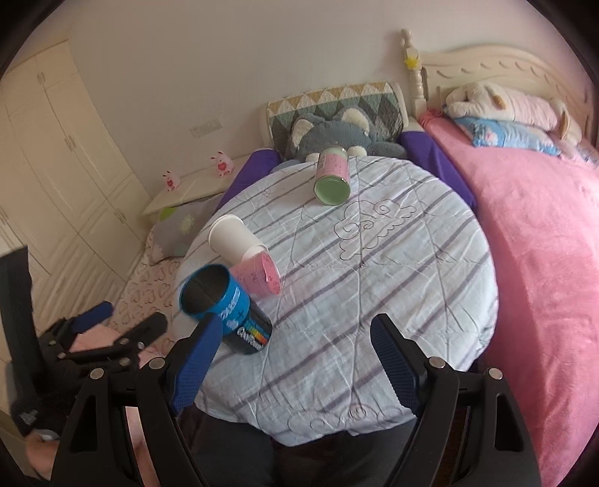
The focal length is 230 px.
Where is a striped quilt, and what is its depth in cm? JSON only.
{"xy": [404, 249], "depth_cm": 30.9}
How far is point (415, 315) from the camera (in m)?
0.242
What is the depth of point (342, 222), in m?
0.386
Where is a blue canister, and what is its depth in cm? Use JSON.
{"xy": [210, 290], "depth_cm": 23.2}
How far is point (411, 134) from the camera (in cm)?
84.6
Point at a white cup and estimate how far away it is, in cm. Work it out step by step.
Position in the image: (231, 241)
Edge pixels: (220, 254), (248, 229)
Size in the image = √((248 - 220)² + (254 - 229)²) = 38 px
Real size ≈ 5.9 cm
Distance from the camera = focal length · real size / size in the image = 230 · 5.9 / 38 = 35.7 cm
